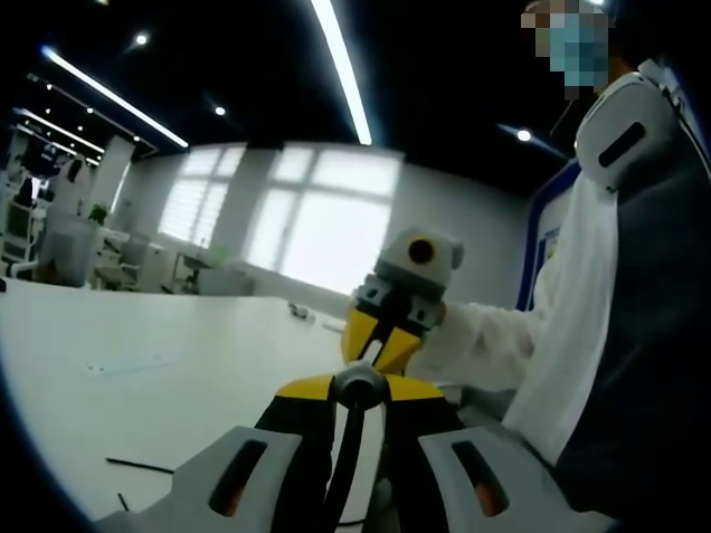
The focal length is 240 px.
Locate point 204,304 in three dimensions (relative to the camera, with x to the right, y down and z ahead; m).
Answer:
(-0.815, 0.203, 1.071)

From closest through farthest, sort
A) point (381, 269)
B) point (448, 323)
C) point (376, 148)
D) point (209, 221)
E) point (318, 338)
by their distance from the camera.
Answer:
point (381, 269), point (448, 323), point (318, 338), point (376, 148), point (209, 221)

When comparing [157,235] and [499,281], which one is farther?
[157,235]

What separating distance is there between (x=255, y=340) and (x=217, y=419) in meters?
0.556

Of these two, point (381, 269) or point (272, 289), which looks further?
point (272, 289)

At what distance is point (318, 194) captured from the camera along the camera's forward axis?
2535 millimetres

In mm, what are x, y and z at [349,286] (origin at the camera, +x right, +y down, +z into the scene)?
(-63, 204, 2401)

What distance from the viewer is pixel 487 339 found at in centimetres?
29.0

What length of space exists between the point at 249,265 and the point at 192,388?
7.836 ft

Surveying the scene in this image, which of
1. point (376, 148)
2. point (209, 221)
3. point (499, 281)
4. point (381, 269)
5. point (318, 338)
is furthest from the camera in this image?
point (209, 221)

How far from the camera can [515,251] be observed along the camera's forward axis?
2.062 meters

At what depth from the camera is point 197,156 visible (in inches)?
116.14

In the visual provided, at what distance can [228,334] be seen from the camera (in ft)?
2.722

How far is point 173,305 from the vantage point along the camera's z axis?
0.854 meters

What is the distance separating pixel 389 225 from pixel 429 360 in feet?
6.958

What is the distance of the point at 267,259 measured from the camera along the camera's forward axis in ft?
8.478

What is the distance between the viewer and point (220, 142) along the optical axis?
2.808 metres

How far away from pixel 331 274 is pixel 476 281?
4.880 feet

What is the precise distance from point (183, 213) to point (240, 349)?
329.0 centimetres

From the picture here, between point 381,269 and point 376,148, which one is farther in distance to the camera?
point 376,148

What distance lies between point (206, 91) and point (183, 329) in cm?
271.0

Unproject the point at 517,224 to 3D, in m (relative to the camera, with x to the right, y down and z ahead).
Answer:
(1.736, -0.460, 2.082)

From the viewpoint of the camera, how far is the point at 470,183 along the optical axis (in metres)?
2.213
